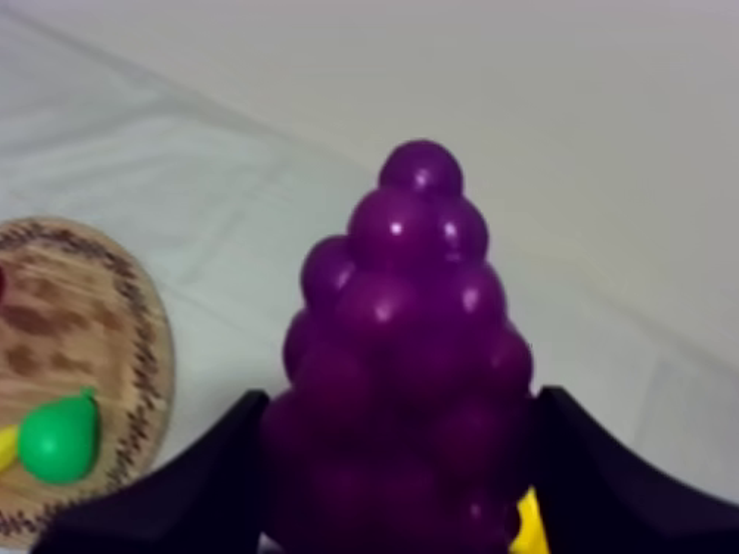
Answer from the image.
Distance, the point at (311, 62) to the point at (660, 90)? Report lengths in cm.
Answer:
32 cm
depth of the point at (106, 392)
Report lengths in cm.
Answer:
44 cm
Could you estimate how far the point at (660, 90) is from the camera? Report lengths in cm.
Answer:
38 cm
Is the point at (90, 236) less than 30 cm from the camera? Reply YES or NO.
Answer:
NO
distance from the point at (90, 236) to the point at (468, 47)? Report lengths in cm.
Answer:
38 cm
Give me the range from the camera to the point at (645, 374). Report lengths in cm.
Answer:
52 cm
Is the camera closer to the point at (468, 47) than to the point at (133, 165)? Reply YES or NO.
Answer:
YES
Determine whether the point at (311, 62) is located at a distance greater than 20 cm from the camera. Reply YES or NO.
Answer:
YES
